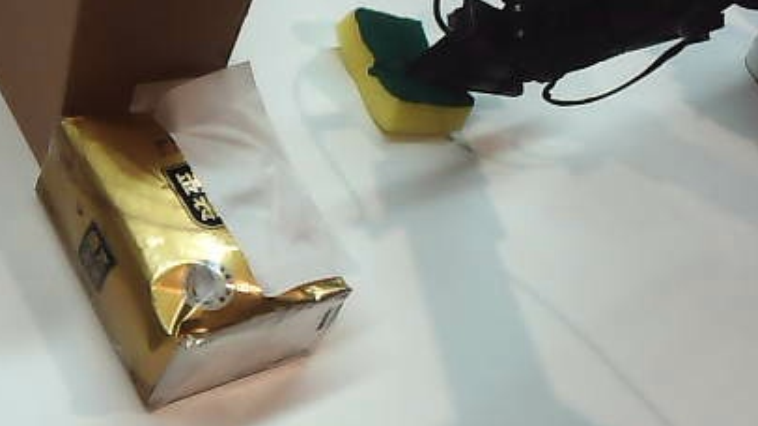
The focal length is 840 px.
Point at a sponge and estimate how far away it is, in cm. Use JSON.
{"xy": [379, 43], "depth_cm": 60.5}
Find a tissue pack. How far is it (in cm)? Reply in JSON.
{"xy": [193, 324], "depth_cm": 35.9}
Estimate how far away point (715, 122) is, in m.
0.796
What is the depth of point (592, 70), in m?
0.769
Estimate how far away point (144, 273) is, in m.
0.371
